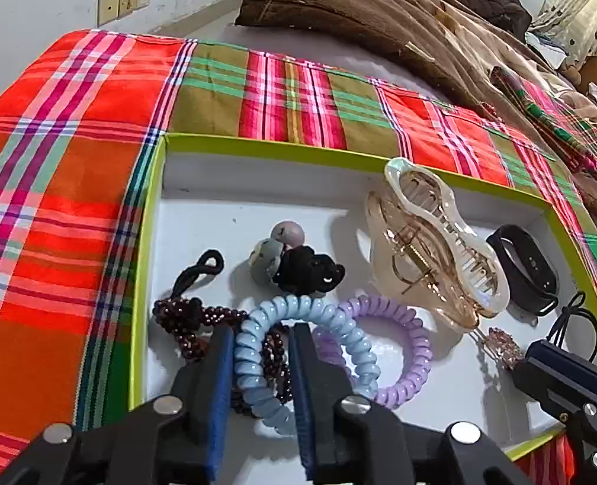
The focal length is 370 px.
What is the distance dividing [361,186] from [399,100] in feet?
0.509

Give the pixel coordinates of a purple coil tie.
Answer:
(420,356)

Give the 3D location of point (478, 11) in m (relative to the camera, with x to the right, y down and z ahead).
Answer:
(1.086, -1.315, 1.609)

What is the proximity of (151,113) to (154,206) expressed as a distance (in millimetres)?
88

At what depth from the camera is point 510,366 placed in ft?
0.537

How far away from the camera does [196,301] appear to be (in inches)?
5.00

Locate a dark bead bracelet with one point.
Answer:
(188,320)

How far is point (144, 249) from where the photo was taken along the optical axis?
11.5 centimetres

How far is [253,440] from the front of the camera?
0.115 metres

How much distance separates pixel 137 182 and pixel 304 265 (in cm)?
9.0

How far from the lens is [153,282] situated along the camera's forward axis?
0.138 meters

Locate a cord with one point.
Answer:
[567, 315]

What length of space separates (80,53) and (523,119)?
661 millimetres

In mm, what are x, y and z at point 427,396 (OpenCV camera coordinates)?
(60, 68, 146)

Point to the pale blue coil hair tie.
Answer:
[265,402]

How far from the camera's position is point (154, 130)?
183 millimetres

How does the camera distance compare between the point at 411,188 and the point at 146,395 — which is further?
the point at 411,188

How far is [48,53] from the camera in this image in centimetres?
20.2

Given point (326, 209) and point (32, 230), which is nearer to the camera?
point (32, 230)

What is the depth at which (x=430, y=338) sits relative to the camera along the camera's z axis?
0.540 ft

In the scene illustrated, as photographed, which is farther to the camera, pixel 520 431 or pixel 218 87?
pixel 218 87

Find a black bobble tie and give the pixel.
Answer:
[305,272]
